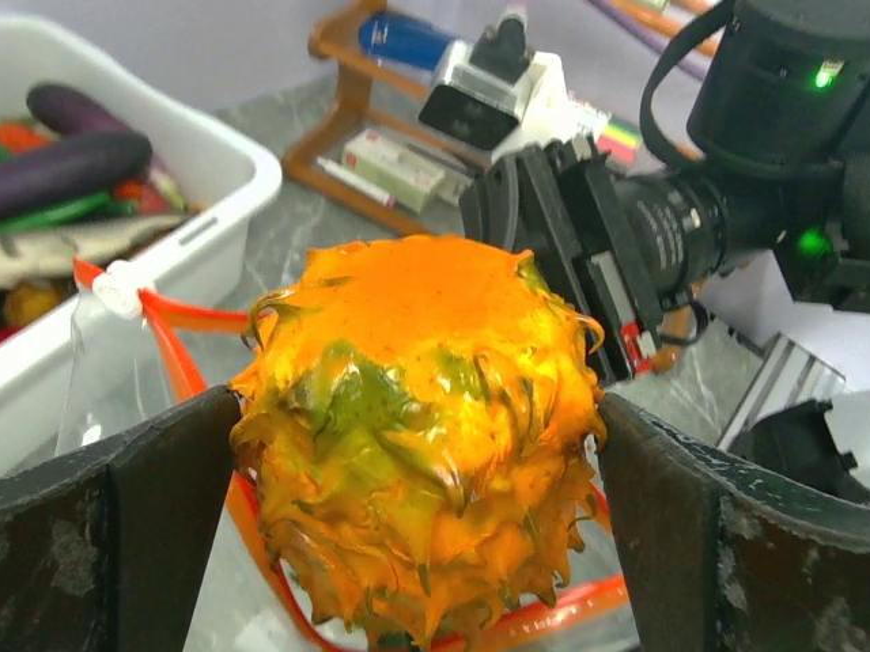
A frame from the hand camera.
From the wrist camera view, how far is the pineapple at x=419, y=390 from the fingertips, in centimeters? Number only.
4.0

